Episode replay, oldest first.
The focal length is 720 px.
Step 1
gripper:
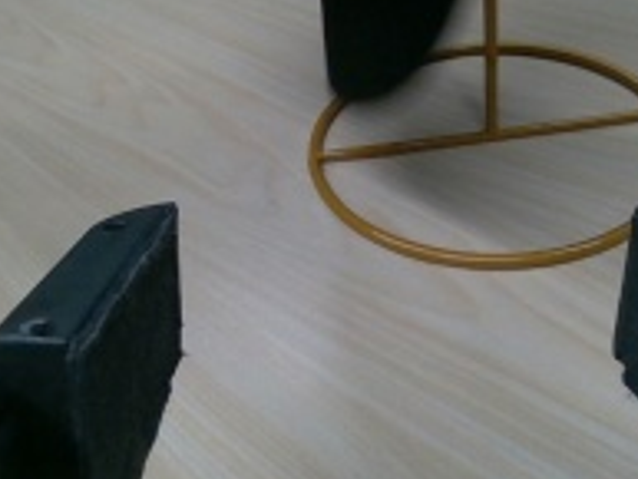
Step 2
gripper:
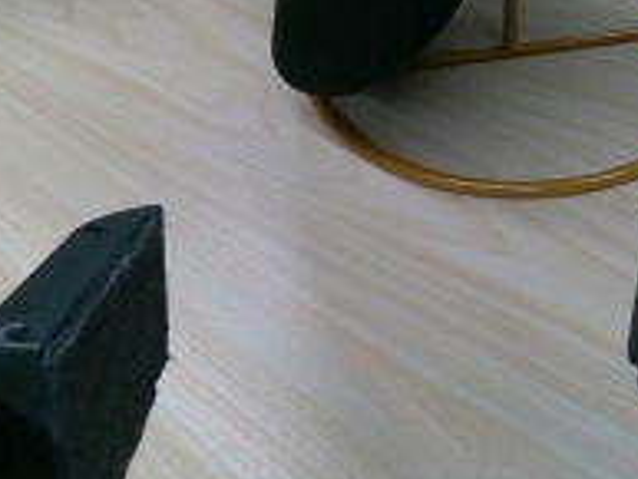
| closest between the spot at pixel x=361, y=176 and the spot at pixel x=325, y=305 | The spot at pixel x=325, y=305. |
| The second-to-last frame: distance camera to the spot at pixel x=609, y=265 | 0.254 m. |
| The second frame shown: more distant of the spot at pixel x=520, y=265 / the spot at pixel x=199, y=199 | The spot at pixel x=199, y=199. |
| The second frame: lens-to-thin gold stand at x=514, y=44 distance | 0.280 m. |
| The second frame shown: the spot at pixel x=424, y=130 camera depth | 0.258 m. |
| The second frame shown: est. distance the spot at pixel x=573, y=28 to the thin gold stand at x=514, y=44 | 0.031 m. |
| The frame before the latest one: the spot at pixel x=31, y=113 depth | 0.387 m. |
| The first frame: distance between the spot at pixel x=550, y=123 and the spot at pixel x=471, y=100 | 0.042 m. |
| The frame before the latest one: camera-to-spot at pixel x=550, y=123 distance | 0.315 m. |
